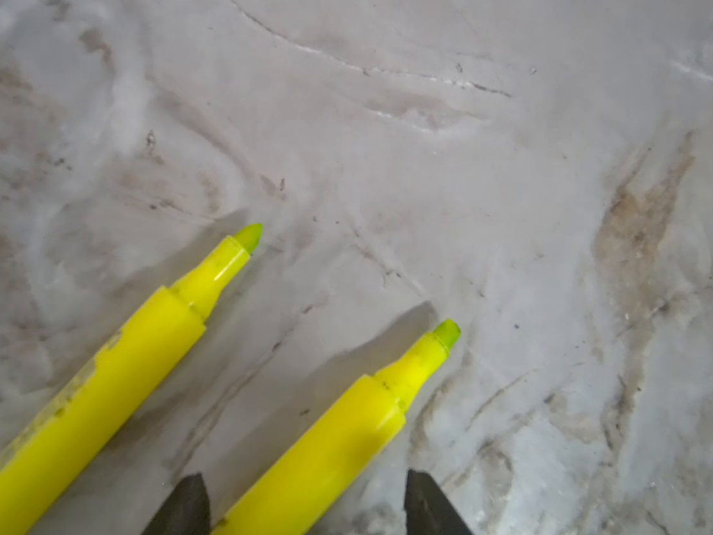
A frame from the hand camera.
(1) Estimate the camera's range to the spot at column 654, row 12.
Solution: 15.9 centimeters
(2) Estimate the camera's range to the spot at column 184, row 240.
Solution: 11.1 centimeters
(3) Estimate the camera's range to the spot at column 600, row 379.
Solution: 13.5 centimeters
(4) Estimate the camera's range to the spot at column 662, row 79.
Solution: 15.5 centimeters
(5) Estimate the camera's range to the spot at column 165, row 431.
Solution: 10.5 centimeters
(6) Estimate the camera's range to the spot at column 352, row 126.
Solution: 12.7 centimeters
